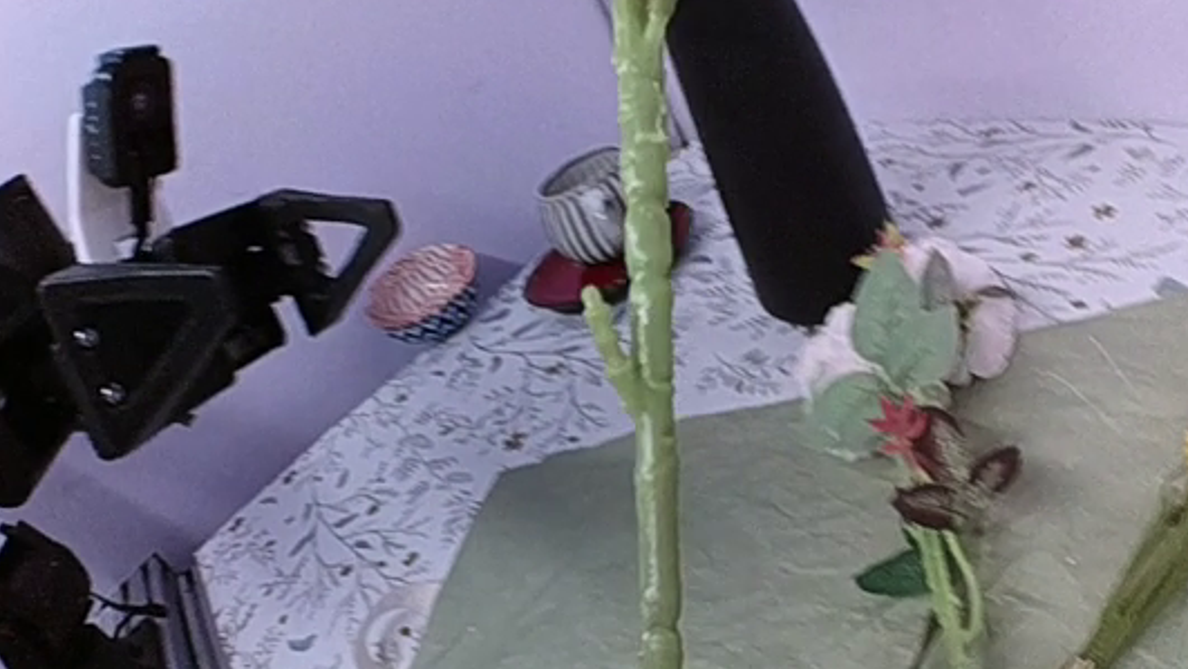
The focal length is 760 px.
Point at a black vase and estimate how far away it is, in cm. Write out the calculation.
Location: (795, 177)
Edges: (711, 168), (848, 117)
Size in the image = sqrt((848 - 711)^2 + (168 - 117)^2) = 146 px
Physical size: about 8.3 cm
Depth = focal length * physical size / size in the image = 760 * 8.3 / 146 = 43.2 cm
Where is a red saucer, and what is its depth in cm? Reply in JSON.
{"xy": [555, 283], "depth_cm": 64.2}
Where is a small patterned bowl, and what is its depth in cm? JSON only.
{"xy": [426, 294], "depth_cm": 70.7}
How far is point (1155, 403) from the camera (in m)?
0.294
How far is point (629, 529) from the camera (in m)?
0.376
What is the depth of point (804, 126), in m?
0.387
